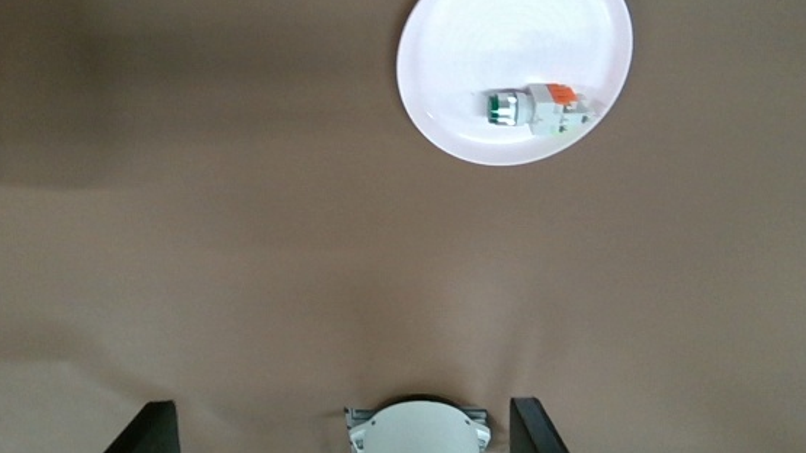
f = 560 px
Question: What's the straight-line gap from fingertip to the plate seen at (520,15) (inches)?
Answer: 14.2 in.

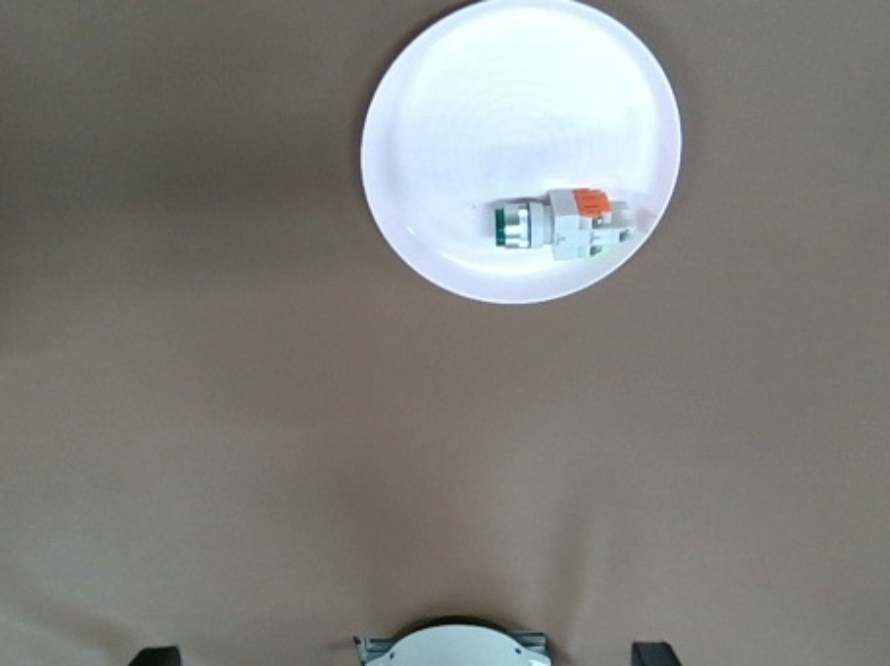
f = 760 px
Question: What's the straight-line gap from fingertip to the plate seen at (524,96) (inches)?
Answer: 13.7 in.

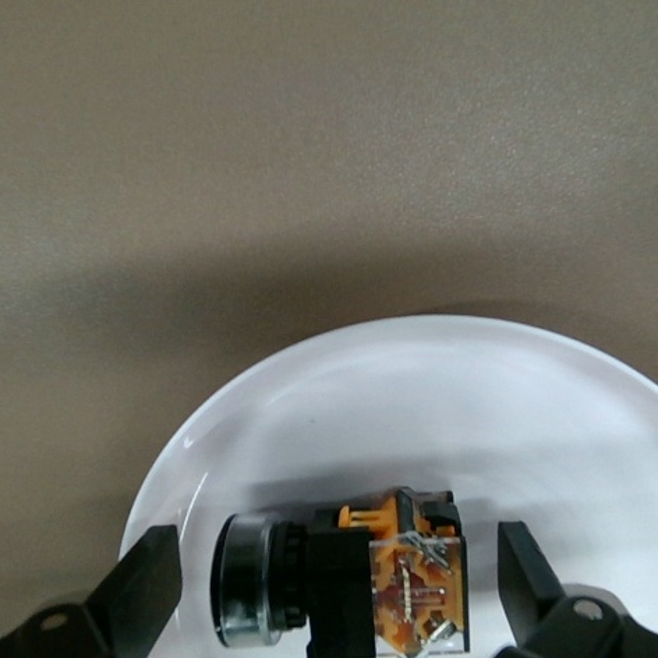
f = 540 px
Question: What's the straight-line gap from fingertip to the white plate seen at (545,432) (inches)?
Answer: 2.7 in.

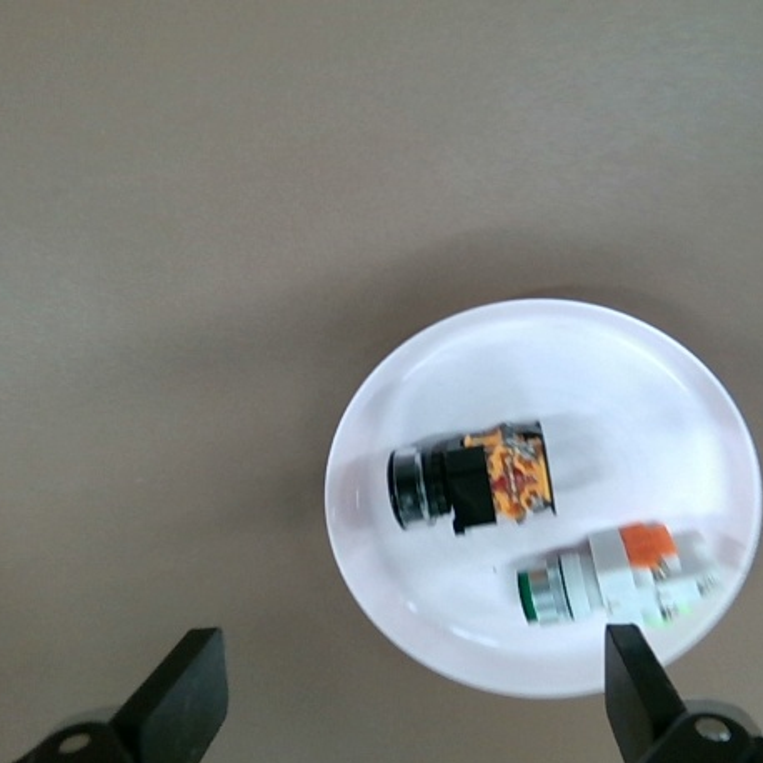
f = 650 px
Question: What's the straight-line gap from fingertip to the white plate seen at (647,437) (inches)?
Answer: 6.0 in.

